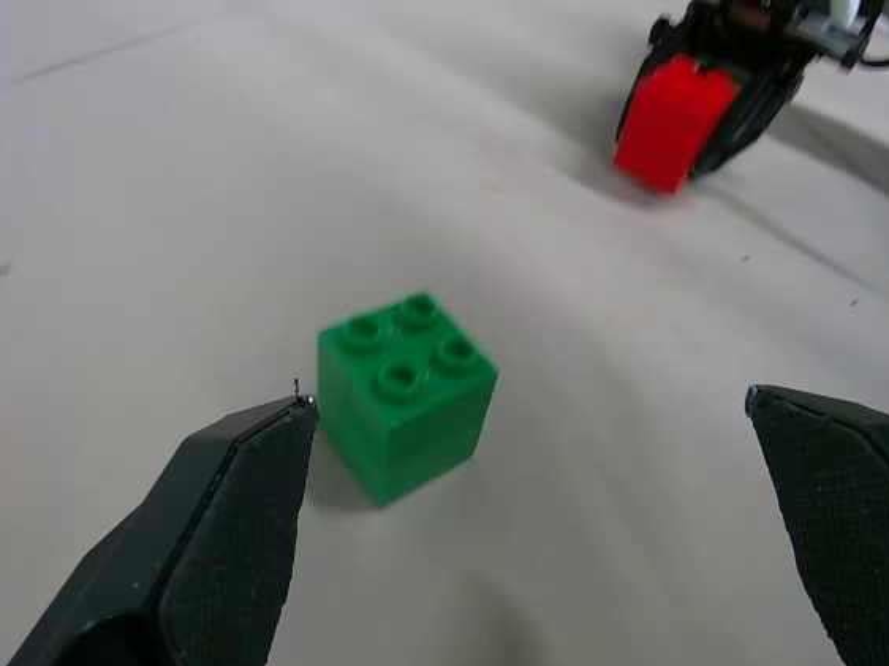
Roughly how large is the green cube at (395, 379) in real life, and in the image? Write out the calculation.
True size ≈ 4.4 cm
Opposite edges: (359, 315), (447, 470)
Size in the image = sqrt((447 - 359)^2 + (470 - 315)^2) = 178 px
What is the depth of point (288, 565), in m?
0.086
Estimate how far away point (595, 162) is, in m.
0.280
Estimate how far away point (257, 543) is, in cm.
7.5
